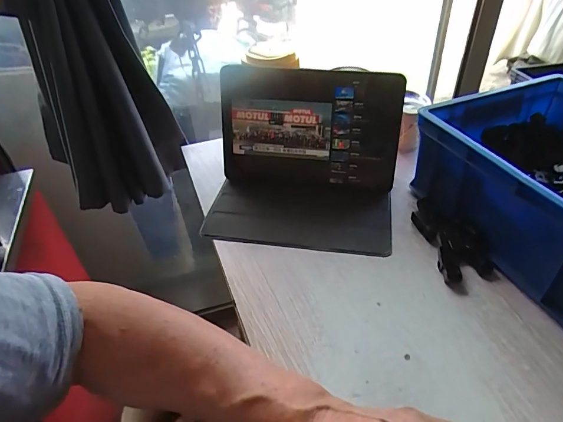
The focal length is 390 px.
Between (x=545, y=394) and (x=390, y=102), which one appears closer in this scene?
(x=545, y=394)

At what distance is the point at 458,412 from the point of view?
1.086ft

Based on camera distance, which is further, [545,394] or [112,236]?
[112,236]

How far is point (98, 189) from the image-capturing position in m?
0.670

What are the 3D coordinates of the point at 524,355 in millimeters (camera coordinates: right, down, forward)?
(240, 143, 369)

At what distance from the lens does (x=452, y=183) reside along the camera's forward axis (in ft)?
1.549

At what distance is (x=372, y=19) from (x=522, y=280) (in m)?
0.703

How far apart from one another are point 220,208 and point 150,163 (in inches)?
7.08

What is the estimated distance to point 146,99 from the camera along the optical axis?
0.609 metres

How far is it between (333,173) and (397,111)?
124 mm

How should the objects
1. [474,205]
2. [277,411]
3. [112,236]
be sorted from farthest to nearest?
[112,236], [474,205], [277,411]

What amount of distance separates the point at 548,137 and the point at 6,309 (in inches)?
26.78

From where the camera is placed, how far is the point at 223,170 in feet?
1.968

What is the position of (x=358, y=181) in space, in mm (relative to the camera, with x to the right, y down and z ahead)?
(115, -43, 569)

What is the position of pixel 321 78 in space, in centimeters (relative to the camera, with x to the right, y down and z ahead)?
(6.0, -19.5, 56.6)

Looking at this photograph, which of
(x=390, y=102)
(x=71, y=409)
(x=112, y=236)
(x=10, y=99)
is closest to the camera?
(x=390, y=102)

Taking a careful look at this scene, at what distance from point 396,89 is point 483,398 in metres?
0.370

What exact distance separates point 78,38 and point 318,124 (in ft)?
1.114

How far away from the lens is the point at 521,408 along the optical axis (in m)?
0.330

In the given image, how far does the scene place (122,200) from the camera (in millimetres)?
688

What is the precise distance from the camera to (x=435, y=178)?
0.500m

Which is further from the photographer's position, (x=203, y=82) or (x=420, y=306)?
(x=203, y=82)

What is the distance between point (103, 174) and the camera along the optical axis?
655 mm
